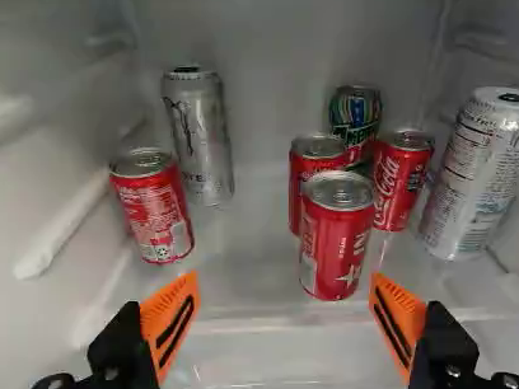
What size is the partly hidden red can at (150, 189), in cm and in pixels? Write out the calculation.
True size ~ 10.9 cm
Edges: (134, 148), (178, 258)
Size in the image = sqrt((178 - 134)**2 + (258 - 148)**2) = 118 px
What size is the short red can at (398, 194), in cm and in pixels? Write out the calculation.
True size ~ 10.7 cm
Edges: (394, 230), (407, 130)
Size in the image = sqrt((407 - 394)**2 + (230 - 130)**2) = 101 px
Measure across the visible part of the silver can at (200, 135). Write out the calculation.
True size ~ 5.6 cm
Edges: (175, 139), (226, 131)
Size in the image = sqrt((226 - 175)**2 + (139 - 131)**2) = 52 px
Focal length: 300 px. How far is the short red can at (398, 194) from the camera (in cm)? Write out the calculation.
Depth = focal length * true size / size in the image = 300 * 10.7 / 101 = 31.8 cm
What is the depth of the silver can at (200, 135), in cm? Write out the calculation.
Depth = focal length * true size / size in the image = 300 * 5.6 / 52 = 32.3 cm
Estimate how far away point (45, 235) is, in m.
0.21
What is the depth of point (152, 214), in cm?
26.6
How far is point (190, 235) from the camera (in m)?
0.31
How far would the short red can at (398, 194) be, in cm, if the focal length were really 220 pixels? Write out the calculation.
Depth = focal length * true size / size in the image = 220 * 10.7 / 101 = 23.3 cm
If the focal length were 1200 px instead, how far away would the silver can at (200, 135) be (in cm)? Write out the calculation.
Depth = focal length * true size / size in the image = 1200 * 5.6 / 52 = 129.2 cm
